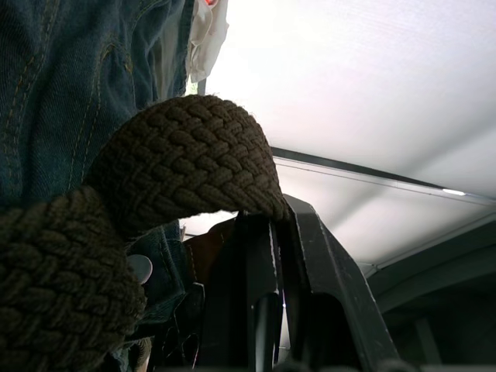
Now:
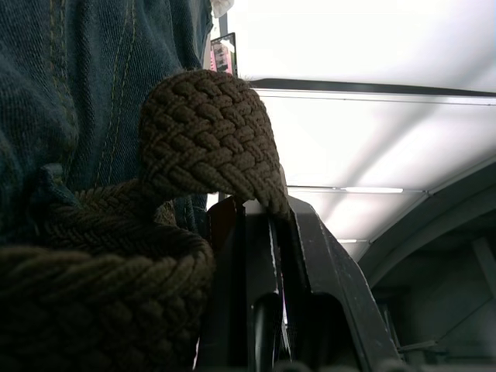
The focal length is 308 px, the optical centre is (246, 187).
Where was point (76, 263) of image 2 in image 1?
on the gripper
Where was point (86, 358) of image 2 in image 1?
on the gripper
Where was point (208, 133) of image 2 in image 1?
moved
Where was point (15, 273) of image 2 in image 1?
on the gripper
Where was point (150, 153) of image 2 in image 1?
on the gripper
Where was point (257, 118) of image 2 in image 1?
on the gripper
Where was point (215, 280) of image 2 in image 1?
on the gripper
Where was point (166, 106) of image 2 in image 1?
on the gripper
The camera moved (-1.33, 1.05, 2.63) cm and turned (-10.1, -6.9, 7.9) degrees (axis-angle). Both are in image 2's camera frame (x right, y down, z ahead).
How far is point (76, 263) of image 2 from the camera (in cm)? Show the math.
Same point in image 1: it moves with the camera, so can't triangulate
Depth ~ 6.3 cm
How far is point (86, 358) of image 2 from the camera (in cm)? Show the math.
Same point in image 1: it moves with the camera, so can't triangulate
Depth ~ 5.9 cm
